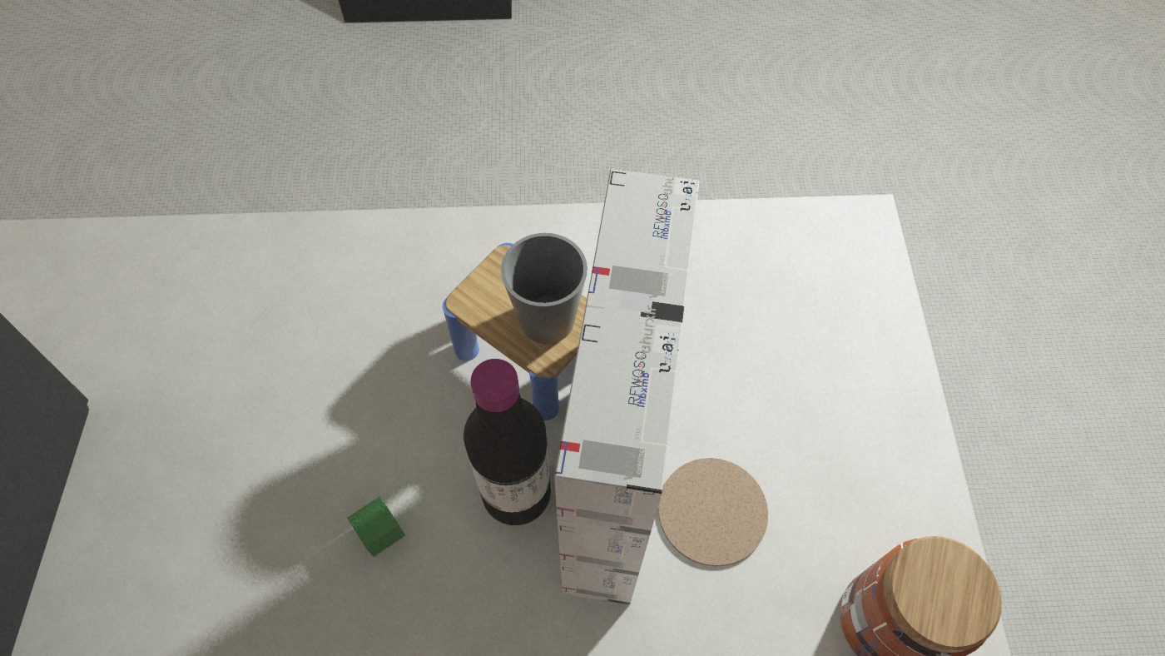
[request] Work out how far the cube seen at (x=376, y=526) is from point (x=574, y=189). Give it in cm.
[reply] Approx. 117.8 centimetres.
[request] How far away does the cube seen at (x=376, y=526) sit from the point where this was shot (cm)?
[reply] Approx. 70.9 centimetres.
[request] What's the camera depth reading for point (x=965, y=645) (cm)?
[reply] Approx. 58.2 centimetres.
[request] Estimate how far from the lens the jar seen at (x=922, y=602) is. Give it in cm.
[reply] Approx. 59.5 centimetres.
